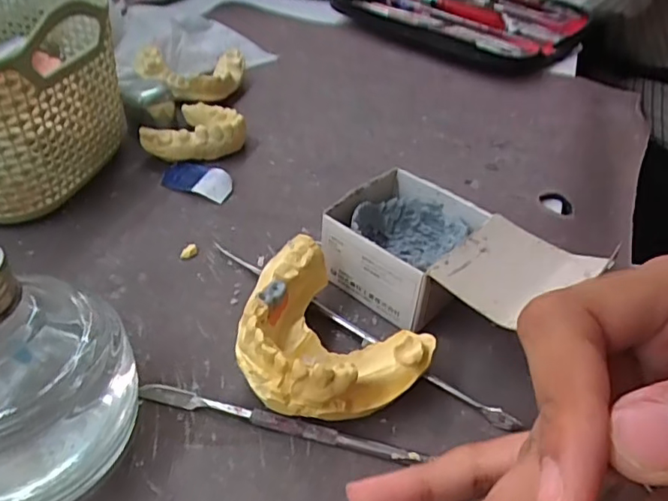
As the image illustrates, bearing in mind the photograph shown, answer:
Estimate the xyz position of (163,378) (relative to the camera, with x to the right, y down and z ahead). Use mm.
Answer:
(-64, 48, 209)

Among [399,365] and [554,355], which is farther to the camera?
[399,365]

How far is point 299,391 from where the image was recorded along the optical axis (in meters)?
0.181

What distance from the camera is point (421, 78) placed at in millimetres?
436

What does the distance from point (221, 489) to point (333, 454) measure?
0.038m

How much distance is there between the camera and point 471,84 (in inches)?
16.90

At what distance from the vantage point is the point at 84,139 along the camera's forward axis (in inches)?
11.01

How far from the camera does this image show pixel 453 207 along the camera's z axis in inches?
9.99

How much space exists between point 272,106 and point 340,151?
6.7cm

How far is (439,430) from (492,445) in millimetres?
39

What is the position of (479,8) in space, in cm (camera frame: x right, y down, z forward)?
(12.9, -21.5, 49.5)

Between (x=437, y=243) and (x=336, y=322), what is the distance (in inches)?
2.53

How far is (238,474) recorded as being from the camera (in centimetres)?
18.3

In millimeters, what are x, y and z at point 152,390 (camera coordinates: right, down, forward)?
(-66, 51, 202)

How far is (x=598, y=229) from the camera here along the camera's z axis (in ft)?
1.043

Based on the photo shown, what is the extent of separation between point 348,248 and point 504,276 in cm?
6.3

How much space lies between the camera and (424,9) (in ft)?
1.671

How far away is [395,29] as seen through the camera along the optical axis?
483 mm

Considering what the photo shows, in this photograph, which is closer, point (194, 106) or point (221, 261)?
point (221, 261)

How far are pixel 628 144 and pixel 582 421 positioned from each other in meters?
0.353

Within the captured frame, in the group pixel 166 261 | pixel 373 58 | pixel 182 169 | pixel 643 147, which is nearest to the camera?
pixel 166 261

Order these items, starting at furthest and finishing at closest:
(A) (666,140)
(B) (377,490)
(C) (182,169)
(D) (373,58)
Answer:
(A) (666,140) → (D) (373,58) → (C) (182,169) → (B) (377,490)

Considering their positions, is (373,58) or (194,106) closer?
(194,106)
